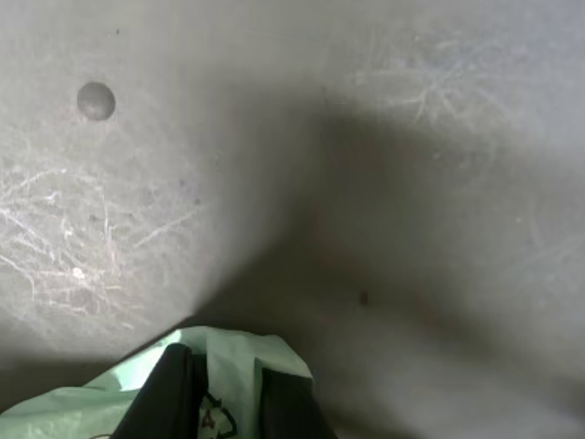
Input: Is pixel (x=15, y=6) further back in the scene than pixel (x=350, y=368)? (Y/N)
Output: N
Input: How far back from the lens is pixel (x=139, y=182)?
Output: 8.8 cm
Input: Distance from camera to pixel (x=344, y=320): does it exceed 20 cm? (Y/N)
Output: N
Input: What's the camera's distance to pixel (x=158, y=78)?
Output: 8.1 cm
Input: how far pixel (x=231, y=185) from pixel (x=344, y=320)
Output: 3.6 cm
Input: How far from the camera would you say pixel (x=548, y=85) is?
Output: 8.2 cm
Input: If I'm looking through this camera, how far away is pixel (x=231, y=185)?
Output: 8.9 cm
